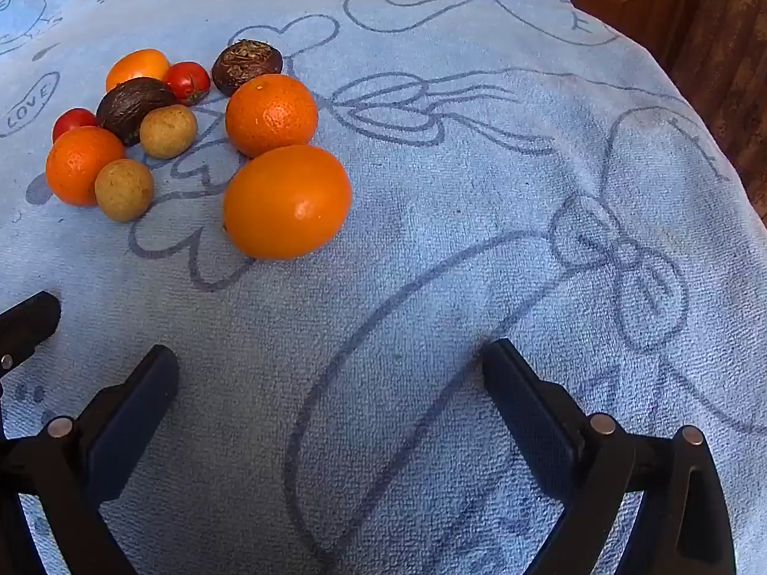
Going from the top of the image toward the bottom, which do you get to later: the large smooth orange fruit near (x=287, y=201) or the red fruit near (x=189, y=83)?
the large smooth orange fruit

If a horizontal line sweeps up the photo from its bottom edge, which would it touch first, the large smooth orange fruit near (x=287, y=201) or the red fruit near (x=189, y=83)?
the large smooth orange fruit

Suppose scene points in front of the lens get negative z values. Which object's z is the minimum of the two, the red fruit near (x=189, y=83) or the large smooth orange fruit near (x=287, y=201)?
the red fruit

